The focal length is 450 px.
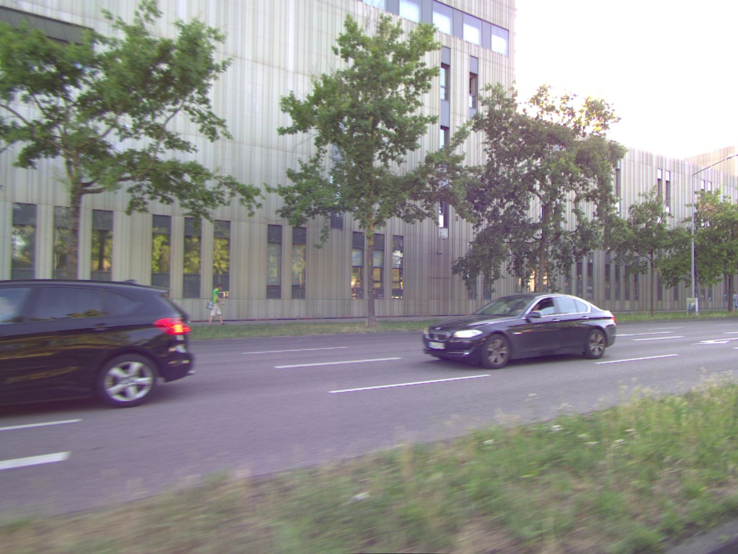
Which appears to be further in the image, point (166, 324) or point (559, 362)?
point (559, 362)

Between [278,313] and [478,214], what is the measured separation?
11.4 m

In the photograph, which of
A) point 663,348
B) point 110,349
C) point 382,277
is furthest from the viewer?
point 382,277

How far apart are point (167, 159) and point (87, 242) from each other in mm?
7514

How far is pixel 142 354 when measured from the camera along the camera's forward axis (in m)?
6.04

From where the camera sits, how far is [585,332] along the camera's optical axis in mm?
10050

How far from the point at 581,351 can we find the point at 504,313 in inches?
109

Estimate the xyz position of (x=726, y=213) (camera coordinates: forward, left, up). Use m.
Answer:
(30.26, -25.17, 4.30)

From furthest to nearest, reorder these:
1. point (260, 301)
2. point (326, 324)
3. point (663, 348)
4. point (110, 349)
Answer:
point (260, 301) → point (326, 324) → point (663, 348) → point (110, 349)

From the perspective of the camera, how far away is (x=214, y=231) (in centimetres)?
2256

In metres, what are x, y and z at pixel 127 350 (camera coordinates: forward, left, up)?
(6.08, 3.09, -0.91)

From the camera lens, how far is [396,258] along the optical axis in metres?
27.2

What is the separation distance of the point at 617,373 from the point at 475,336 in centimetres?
253

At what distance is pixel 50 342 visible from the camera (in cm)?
565

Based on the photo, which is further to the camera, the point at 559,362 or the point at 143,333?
the point at 559,362

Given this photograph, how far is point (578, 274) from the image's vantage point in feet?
113

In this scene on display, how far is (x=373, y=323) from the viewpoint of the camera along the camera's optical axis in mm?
18399

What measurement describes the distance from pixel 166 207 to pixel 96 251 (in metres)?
3.36

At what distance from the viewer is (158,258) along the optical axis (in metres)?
21.7

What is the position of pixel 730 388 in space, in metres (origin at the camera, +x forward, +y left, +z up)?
(5.17, -4.36, -1.30)

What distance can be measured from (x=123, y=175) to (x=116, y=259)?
4727mm

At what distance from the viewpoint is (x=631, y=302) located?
123 feet

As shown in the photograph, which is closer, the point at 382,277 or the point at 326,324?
the point at 326,324
